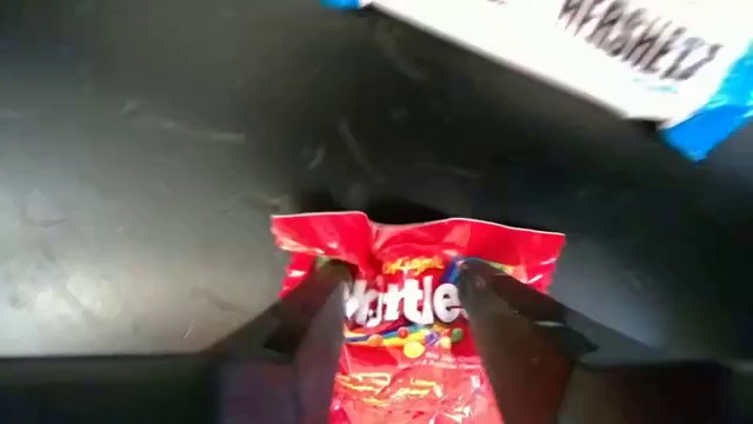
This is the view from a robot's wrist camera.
the white-and-blue candy seen at (565, 48) lateral offset from jaws (m; use signs: + is right)	+0.025
wrist-cam vertical offset from the gripper's centerline to the white-and-blue candy seen at (565, 48) (m; count up as positive)	+0.059
gripper tip distance to the red candy pack seen at (412, 336) (m)	0.017
